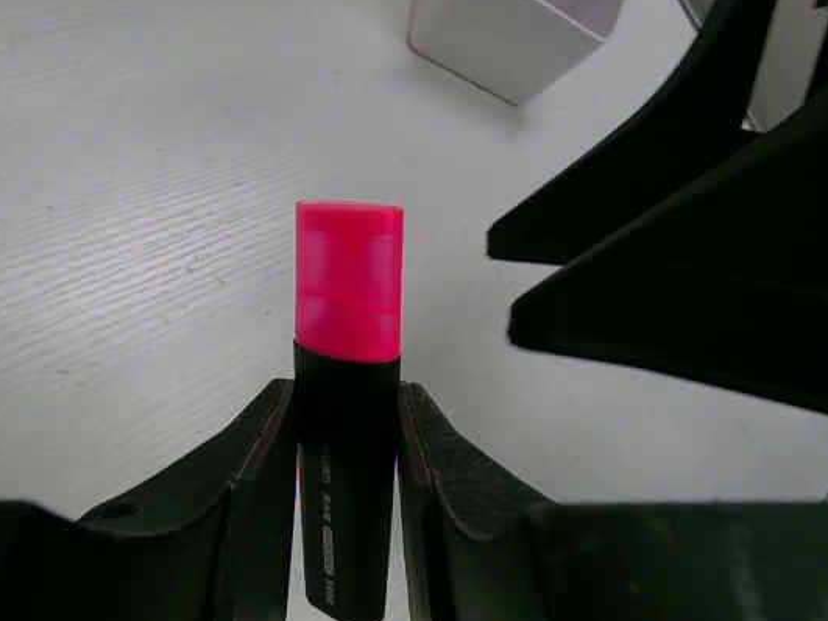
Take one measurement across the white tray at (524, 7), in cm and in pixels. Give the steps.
Physical size ≈ 11.6 cm
Edges: (409, 24), (615, 24)
Size in pixels = 615 − 409 = 206 px
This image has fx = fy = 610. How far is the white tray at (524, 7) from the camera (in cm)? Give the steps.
Distance from the camera = focal length × physical size / size in pixels = 610 × 11.6 / 206 = 34.3 cm
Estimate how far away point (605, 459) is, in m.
0.353
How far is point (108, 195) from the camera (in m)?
0.257
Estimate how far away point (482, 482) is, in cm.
8.4
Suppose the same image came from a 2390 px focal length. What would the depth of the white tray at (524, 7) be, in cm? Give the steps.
Distance from the camera = focal length × physical size / size in pixels = 2390 × 11.6 / 206 = 134.6 cm
